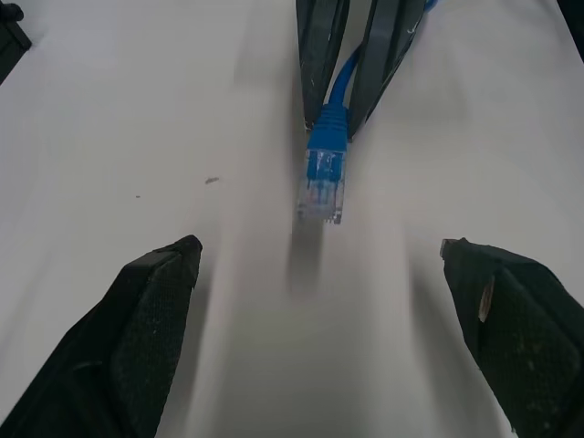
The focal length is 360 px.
distance camera the spot at pixel column 475, row 246
=> 0.087 meters
I need to know which is nearer the camera, the spot at pixel column 220, row 171 or the spot at pixel column 363, row 410.
=> The spot at pixel column 363, row 410
How far off is the spot at pixel column 422, row 329 from whoever took this picture?
=> 0.115 meters
